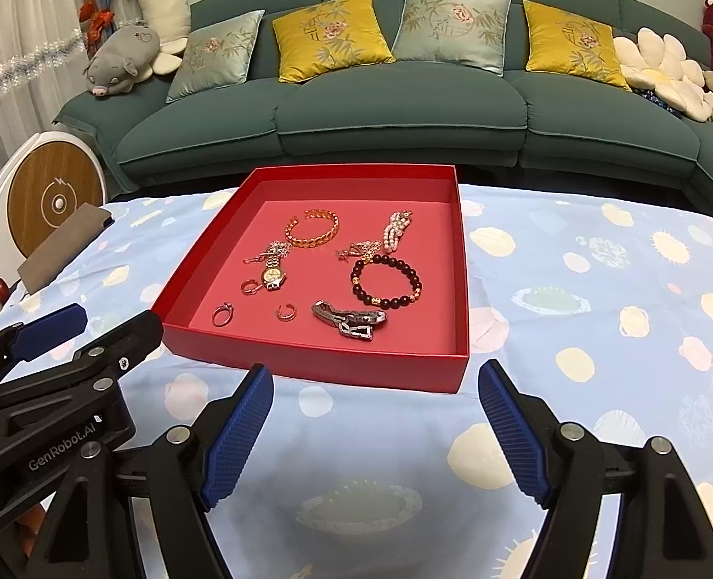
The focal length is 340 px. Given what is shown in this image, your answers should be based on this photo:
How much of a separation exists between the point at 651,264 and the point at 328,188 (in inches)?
15.17

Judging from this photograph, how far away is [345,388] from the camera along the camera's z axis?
0.227 m

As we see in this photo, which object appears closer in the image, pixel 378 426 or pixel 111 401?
pixel 111 401

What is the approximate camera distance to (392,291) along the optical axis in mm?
285

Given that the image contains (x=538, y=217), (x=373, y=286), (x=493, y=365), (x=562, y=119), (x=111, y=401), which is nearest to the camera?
(x=111, y=401)

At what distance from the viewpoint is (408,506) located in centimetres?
16.7

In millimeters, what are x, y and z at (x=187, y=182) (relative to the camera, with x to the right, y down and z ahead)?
(-655, -402, 1134)

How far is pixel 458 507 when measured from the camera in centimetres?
16.2

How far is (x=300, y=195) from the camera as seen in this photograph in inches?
15.54

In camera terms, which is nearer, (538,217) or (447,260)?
(447,260)

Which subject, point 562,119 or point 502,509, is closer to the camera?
point 502,509

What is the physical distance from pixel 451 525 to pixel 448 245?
24.4 centimetres

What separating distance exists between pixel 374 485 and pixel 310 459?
0.044 meters

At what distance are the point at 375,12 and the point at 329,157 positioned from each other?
73.2cm

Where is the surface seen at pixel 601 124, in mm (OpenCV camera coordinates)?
(670, -448, 660)

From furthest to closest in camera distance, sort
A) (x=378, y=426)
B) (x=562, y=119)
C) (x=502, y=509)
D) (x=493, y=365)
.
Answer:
(x=562, y=119), (x=378, y=426), (x=502, y=509), (x=493, y=365)

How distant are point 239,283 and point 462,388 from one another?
22.1 centimetres

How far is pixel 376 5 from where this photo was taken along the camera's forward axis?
3.268 feet

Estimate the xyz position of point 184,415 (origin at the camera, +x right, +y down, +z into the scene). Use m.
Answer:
(-0.132, 0.097, 0.222)

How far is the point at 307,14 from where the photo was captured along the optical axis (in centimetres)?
96.6

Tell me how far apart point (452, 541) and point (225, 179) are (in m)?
1.226

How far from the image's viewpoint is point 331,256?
0.325 m

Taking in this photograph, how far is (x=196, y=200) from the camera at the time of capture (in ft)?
1.426
